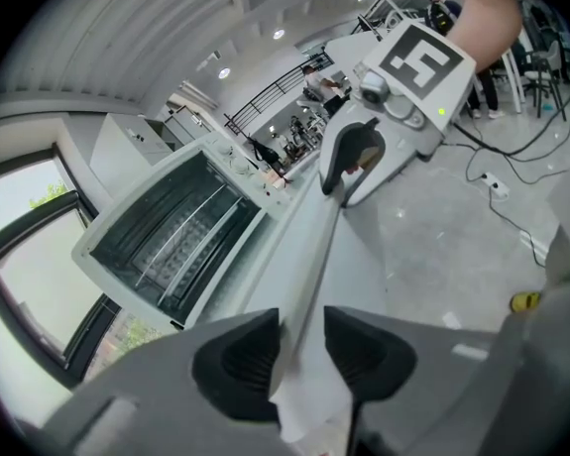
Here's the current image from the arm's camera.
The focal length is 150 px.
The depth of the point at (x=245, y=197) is 37.7 centimeters.
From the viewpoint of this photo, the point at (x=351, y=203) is 15.9 centimeters away.
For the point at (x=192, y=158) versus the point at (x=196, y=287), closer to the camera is the point at (x=196, y=287).
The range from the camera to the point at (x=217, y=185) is 38.9 centimeters.
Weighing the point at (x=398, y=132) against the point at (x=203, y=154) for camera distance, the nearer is the point at (x=398, y=132).
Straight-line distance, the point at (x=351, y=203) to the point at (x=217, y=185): 35.7 centimeters.
